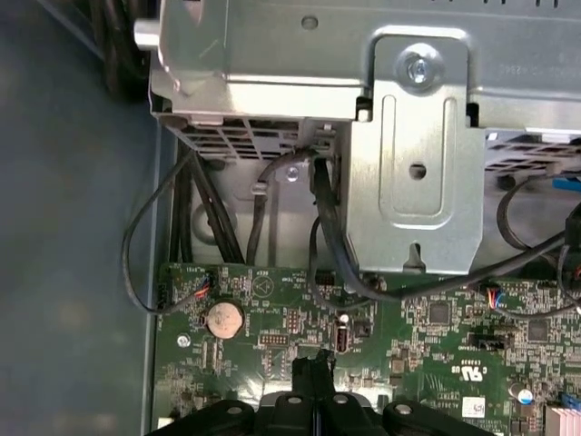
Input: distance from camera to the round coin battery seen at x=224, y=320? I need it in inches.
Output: Approx. 8.0 in
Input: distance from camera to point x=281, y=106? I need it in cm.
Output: Approx. 13.0 cm
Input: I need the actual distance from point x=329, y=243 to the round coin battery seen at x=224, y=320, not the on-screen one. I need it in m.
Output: Approx. 0.094 m
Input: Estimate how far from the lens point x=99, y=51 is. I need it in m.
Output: Approx. 0.138 m
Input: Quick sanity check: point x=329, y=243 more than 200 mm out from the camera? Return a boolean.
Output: False
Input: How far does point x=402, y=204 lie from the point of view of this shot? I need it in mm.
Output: Approx. 127 mm
